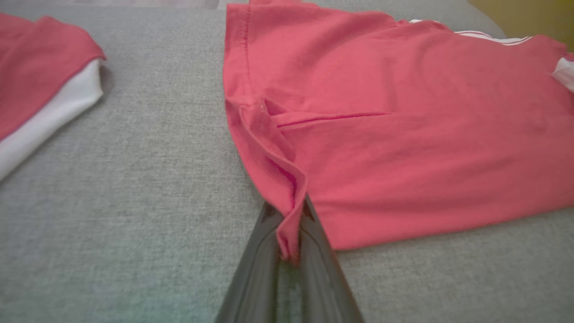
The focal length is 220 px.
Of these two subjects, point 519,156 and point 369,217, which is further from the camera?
point 519,156

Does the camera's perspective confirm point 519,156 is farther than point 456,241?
Yes

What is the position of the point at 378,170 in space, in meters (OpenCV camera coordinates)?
(0.046, -0.001, 0.109)

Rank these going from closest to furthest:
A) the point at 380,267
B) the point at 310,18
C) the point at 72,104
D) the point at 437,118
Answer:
1. the point at 380,267
2. the point at 72,104
3. the point at 437,118
4. the point at 310,18

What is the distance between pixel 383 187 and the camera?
103 millimetres

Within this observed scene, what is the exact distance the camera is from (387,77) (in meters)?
0.152

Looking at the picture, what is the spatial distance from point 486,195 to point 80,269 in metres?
0.181

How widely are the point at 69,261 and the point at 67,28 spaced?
0.446 feet

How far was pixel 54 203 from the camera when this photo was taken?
0.279 feet

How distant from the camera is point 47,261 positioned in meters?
0.074

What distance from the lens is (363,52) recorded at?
170 mm

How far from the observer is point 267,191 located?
9.1cm

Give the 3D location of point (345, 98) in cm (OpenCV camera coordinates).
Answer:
(3.6, -4.5, 13.6)

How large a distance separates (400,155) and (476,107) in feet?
0.279

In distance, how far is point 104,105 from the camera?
0.116 metres

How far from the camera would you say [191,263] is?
80 mm

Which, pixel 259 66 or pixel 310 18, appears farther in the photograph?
pixel 310 18

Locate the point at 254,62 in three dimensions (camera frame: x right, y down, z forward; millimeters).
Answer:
(-23, -74, 149)

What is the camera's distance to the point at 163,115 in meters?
0.116

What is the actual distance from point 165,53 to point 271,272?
0.546 feet

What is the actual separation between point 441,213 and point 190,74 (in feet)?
0.532

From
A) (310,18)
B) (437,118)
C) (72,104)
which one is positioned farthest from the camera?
(310,18)

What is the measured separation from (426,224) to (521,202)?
0.061 m
